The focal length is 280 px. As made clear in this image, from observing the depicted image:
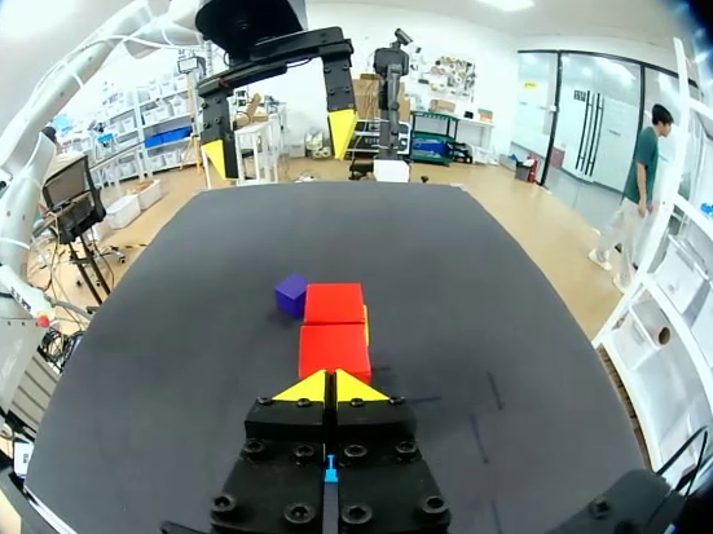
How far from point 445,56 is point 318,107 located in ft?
7.52

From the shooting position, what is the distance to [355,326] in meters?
0.13

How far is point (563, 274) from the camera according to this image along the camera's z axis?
1668 mm

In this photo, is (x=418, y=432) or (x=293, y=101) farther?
(x=293, y=101)

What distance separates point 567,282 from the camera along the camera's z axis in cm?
159.3

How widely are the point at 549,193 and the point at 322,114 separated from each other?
3.59m

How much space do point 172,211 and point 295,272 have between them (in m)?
2.68

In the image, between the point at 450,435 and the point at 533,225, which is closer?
the point at 450,435

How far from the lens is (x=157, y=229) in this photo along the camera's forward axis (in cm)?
197.8

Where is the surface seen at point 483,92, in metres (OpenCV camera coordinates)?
(2.207, -2.980, 3.605)

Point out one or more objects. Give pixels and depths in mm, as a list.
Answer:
- red cubes [334,329]: 128 mm

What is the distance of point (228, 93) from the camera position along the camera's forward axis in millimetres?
187

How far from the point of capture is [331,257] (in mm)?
382

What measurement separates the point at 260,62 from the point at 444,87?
15.324ft

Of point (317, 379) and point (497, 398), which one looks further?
point (497, 398)

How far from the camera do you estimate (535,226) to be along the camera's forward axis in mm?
2272

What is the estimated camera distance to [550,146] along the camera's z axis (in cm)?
319.3

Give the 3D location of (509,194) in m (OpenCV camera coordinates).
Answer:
(1.906, -0.904, 2.944)
